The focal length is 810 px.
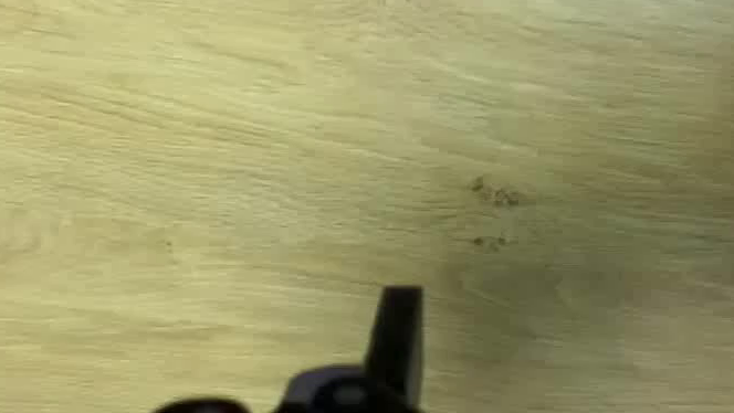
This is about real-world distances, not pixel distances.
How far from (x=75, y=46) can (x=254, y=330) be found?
170 mm

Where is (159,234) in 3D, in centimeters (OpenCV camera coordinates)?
(-10.9, 1.6, 44.9)

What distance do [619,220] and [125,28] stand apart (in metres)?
0.255

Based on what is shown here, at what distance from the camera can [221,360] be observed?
47.1 centimetres

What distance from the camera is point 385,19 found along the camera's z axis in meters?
0.377

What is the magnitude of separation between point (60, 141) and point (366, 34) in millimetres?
174

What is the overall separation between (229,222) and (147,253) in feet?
0.175

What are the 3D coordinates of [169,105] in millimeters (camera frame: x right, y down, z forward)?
(-96, -49, 420)

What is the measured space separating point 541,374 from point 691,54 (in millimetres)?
184

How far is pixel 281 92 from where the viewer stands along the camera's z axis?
403 millimetres

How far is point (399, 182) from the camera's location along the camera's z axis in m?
0.405

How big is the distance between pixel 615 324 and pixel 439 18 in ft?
0.581

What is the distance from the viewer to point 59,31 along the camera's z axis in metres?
0.419

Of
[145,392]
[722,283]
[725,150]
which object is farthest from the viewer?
[145,392]

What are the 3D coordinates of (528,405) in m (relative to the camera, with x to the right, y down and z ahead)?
(0.089, 0.110, 0.435)

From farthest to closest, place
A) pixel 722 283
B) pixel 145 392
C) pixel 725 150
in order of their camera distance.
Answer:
pixel 145 392 → pixel 722 283 → pixel 725 150

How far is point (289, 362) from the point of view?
461mm

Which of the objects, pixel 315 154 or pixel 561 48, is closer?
pixel 561 48

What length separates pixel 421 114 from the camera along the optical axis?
1.278 ft

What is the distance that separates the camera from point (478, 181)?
1.293 feet

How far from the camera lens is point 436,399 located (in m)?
0.447

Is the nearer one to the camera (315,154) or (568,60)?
(568,60)

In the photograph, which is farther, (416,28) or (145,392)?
(145,392)
